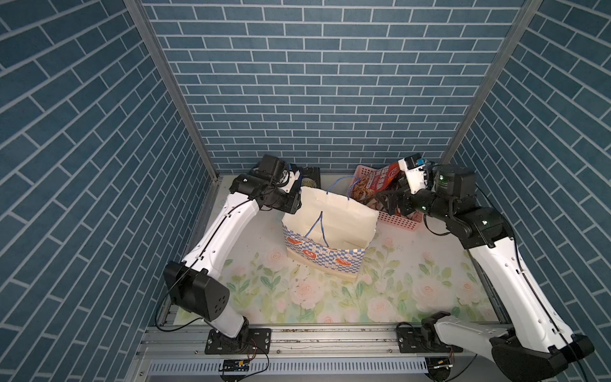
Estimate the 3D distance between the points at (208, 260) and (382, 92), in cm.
86.5
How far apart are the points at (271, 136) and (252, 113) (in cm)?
13.8
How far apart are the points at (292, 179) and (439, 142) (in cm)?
80.5
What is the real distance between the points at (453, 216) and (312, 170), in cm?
84.5
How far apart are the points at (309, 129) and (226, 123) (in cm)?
37.1
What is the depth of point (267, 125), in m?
1.052
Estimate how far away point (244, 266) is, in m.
0.913
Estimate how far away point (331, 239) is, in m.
0.979
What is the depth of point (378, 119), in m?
1.034
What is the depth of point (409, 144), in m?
1.136
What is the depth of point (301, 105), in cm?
97.9
